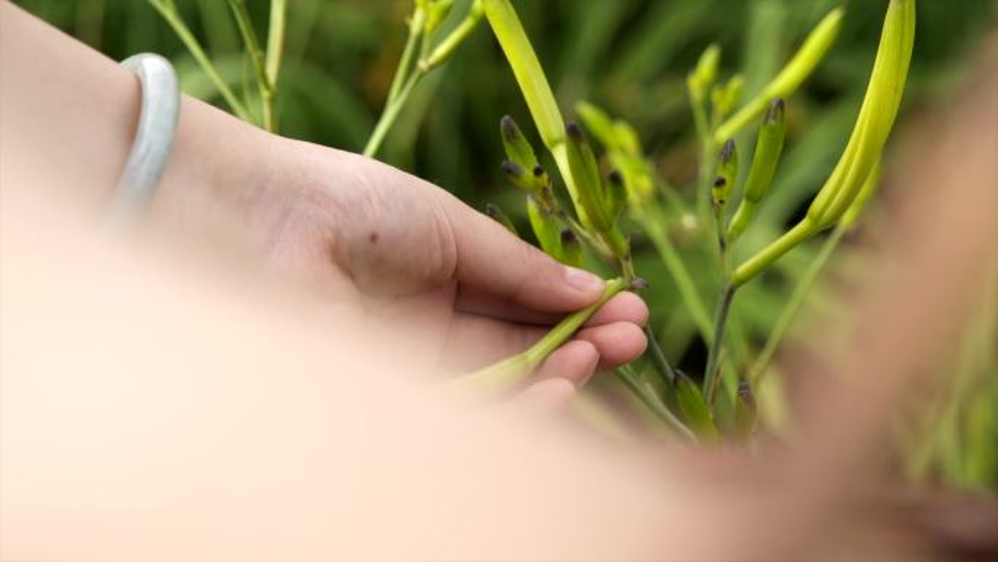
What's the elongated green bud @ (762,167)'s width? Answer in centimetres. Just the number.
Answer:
0.9
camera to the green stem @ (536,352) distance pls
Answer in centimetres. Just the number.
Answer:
71.0
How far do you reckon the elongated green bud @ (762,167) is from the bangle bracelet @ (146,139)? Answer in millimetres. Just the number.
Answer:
212
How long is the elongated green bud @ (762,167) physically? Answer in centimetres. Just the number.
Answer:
5.2
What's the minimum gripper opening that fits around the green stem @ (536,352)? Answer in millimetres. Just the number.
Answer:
6
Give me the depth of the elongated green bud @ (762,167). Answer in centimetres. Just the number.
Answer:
71.7
